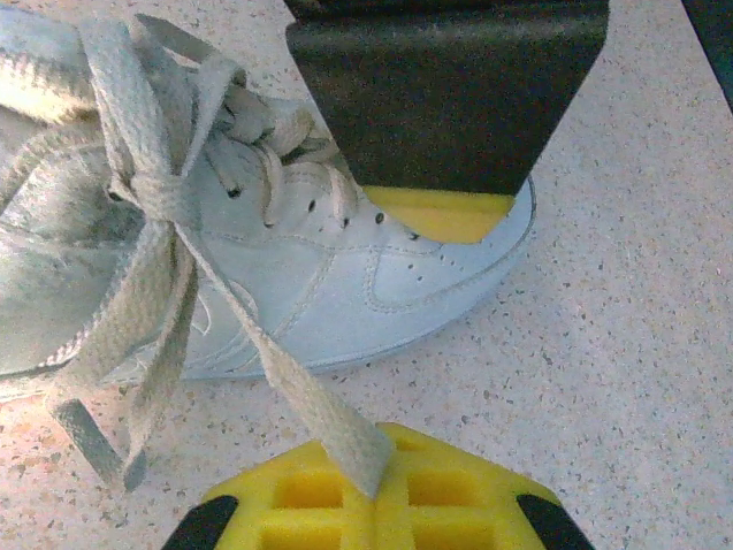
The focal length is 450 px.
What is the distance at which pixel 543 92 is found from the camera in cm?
7.9

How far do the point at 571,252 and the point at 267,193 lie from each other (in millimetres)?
211

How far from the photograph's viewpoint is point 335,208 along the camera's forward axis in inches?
5.05

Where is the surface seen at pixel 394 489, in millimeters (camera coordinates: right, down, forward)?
(4, 31, 65)

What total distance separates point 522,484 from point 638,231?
27.9cm

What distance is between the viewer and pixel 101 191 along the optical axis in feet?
0.26

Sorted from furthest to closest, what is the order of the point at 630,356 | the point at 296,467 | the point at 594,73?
the point at 594,73, the point at 630,356, the point at 296,467

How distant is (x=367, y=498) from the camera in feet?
0.21

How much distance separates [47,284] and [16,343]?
0.02 metres

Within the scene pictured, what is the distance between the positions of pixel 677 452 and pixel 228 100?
300mm

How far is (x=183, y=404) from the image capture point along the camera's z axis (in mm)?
168

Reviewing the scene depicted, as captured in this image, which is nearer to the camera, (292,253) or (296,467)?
(296,467)

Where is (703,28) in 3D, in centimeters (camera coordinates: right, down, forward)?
(28.3, -20.8, 37.6)

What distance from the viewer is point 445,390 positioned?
211 millimetres

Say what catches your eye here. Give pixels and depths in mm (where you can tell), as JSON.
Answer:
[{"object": "loose knot", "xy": [160, 189], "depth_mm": 76}, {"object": "flat white lace", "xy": [287, 379]}]

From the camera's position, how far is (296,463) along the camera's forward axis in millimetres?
73

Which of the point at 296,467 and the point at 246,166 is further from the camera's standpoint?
the point at 246,166

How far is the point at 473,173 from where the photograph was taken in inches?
3.70
